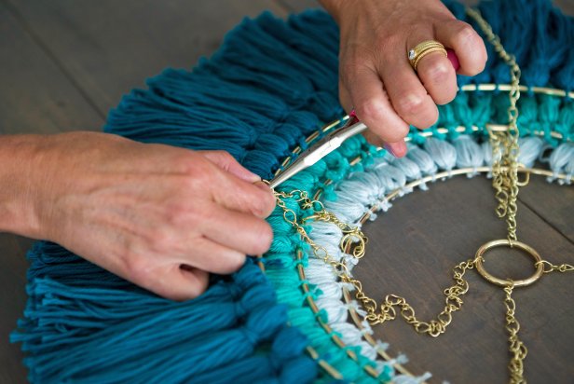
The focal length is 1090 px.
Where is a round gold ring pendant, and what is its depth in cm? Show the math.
Location: (510, 245)
Endpoints: (474, 257), (543, 269)
Size in the image = sqrt((543 - 474)**2 + (269 - 257)**2) = 70 px
Physical size ~ 4.5 cm
Distance from the camera = focal length * physical size / size in the image = 1090 * 4.5 / 70 = 70.1 cm
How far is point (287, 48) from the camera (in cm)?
84.4
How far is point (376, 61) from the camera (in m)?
0.711
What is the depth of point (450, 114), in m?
0.774
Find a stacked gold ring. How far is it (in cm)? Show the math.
Location: (424, 51)
Endpoints: (408, 59), (441, 44)
Size in the image = sqrt((441 - 408)**2 + (59 - 44)**2) = 36 px
Physical size ~ 2.3 cm
Distance from the camera = focal length * physical size / size in the image = 1090 * 2.3 / 36 = 69.6 cm
